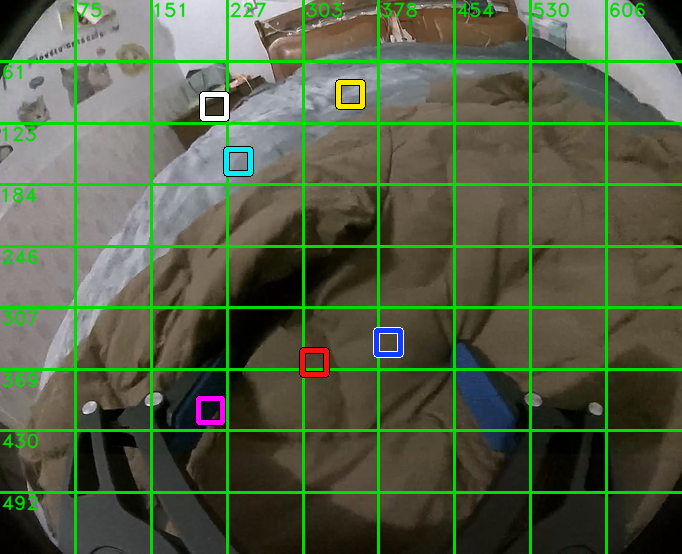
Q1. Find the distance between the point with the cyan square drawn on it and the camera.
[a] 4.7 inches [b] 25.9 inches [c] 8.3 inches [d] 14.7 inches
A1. [d] 14.7 inches

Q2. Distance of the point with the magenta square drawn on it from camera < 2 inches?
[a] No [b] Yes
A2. [a] No

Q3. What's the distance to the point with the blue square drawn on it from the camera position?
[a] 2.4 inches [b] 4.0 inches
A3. [b] 4.0 inches

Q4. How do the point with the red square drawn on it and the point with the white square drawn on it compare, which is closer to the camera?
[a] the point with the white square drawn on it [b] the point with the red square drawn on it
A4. [b] the point with the red square drawn on it

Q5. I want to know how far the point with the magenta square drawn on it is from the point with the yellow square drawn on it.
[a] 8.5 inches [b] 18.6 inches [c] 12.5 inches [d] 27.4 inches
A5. [d] 27.4 inches

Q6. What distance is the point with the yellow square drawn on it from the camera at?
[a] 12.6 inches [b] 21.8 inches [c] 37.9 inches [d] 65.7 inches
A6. [b] 21.8 inches

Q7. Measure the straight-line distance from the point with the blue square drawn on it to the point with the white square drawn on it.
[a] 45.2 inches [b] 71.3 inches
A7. [b] 71.3 inches

